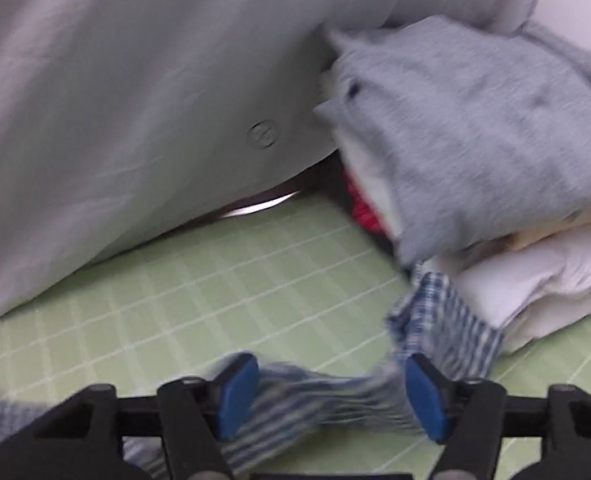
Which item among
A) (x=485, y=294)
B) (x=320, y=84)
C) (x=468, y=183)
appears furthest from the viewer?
(x=320, y=84)

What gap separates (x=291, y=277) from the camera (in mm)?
390

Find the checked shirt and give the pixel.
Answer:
(445, 324)

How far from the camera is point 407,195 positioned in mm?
249

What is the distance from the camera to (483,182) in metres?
0.24

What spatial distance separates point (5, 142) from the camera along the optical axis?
26.4 cm

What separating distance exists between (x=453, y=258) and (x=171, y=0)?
0.29m

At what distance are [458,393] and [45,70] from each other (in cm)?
31.8

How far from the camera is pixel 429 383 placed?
9.8 cm

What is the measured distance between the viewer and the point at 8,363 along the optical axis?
296 millimetres

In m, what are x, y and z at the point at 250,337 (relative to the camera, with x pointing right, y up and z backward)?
(-0.037, -0.078, -0.332)

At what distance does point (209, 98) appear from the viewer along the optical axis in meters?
0.35

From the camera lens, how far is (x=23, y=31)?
0.729 ft

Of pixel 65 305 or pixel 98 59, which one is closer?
pixel 98 59

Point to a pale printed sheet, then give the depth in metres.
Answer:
(129, 65), 0.286 metres

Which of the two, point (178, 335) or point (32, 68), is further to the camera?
point (178, 335)

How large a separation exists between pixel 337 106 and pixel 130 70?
6.58 inches

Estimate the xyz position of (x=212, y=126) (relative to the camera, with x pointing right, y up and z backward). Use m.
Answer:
(-0.078, 0.105, -0.374)

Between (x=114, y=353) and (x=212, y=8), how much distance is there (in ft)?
0.94
